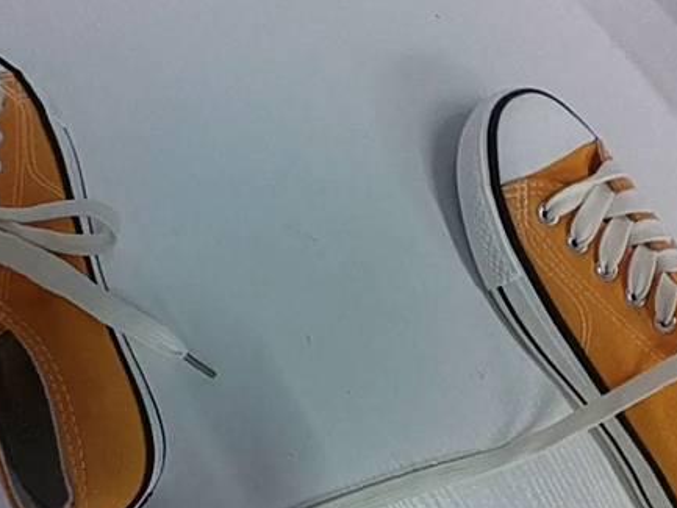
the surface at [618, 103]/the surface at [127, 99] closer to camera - the surface at [127, 99]
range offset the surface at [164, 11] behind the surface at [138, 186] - 4.2cm
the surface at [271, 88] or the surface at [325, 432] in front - the surface at [325, 432]
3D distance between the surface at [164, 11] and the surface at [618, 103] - 28.1cm
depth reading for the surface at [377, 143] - 26.1cm
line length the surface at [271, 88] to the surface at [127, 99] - 7.5cm
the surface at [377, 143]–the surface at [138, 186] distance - 11.8cm
